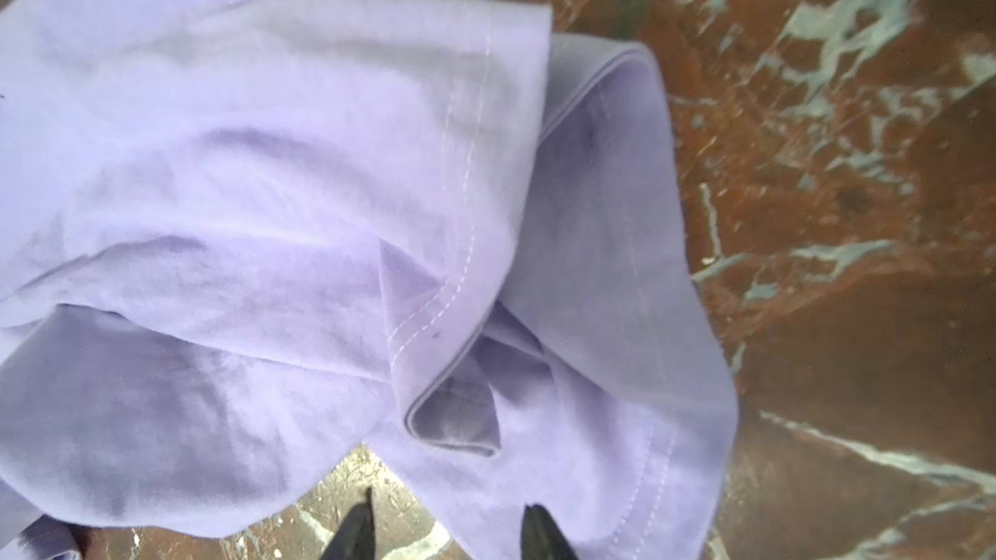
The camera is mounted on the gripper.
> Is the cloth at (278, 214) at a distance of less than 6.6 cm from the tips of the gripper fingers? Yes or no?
no
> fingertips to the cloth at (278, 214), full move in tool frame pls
left by 5.1 cm / up by 4.5 cm / forward by 7.0 cm
